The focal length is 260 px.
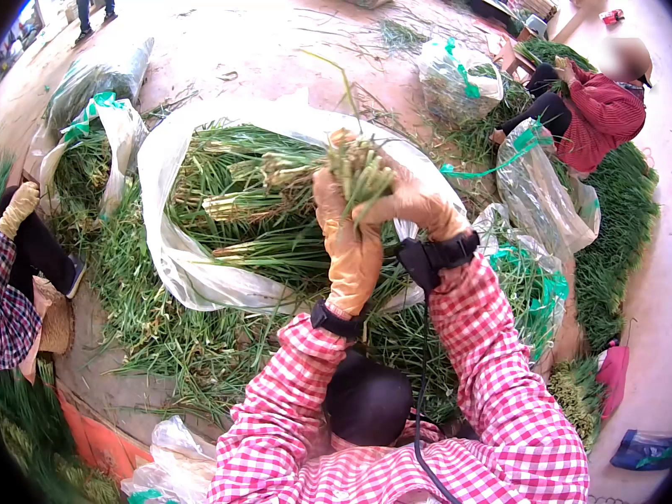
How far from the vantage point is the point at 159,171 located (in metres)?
0.31

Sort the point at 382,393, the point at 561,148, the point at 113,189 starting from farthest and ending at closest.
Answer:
the point at 561,148 > the point at 113,189 > the point at 382,393

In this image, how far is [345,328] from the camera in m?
0.29

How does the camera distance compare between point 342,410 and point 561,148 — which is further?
point 561,148

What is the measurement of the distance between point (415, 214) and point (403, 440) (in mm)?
381

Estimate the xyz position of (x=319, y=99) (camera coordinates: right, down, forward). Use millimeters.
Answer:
(-73, -628, 938)

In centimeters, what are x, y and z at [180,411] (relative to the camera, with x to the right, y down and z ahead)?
(-48.3, 49.5, 58.1)

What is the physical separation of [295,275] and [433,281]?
24.6cm

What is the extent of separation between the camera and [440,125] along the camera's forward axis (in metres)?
1.03

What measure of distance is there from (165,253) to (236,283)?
138mm

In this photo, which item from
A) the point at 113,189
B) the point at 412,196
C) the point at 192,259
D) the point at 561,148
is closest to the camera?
the point at 412,196

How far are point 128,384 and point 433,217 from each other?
958mm

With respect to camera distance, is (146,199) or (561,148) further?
(561,148)

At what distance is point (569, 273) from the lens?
3.565 ft

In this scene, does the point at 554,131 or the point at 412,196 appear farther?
the point at 554,131

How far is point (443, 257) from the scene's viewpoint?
29.3 centimetres

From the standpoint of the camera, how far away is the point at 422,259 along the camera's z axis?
30.7 cm

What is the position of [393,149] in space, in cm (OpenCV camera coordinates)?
(11.6, -21.0, 49.5)

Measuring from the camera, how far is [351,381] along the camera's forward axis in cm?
32.1

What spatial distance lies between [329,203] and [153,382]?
77.4 cm

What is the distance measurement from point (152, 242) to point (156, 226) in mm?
28

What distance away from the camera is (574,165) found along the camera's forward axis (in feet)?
3.05

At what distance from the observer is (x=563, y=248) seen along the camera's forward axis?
2.797 ft
